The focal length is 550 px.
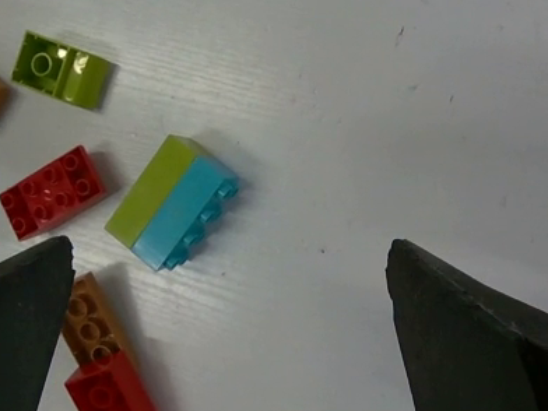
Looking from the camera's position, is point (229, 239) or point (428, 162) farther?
point (229, 239)

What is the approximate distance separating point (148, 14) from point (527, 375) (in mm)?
296

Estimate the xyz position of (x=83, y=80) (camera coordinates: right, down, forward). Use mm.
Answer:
(-110, -72, 308)

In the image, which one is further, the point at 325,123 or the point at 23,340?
the point at 325,123

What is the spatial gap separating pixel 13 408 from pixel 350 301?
21.4cm

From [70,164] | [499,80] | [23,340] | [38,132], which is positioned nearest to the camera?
[23,340]

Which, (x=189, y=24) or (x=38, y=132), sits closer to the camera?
(x=189, y=24)

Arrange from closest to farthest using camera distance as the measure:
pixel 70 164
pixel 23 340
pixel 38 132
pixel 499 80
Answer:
pixel 23 340 → pixel 499 80 → pixel 70 164 → pixel 38 132

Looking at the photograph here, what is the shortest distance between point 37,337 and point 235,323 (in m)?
0.198

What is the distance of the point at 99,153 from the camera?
1.074 feet

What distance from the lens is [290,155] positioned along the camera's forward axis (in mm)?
306

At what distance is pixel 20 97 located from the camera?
33.5 cm

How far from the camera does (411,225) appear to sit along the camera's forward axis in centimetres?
29.6

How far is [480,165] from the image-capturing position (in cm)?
28.8

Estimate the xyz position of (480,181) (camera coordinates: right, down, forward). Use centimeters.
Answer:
(10.6, -1.3, 28.9)

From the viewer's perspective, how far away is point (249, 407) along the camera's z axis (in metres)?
0.318

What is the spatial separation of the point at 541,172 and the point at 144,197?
0.673 feet

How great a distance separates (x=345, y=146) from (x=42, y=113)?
188 mm

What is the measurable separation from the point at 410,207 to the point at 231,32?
5.47 inches

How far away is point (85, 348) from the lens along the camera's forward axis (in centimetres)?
32.5

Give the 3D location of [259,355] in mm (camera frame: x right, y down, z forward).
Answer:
(-9, 85, 315)

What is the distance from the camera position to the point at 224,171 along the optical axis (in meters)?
0.299

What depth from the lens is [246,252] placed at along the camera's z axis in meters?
0.314
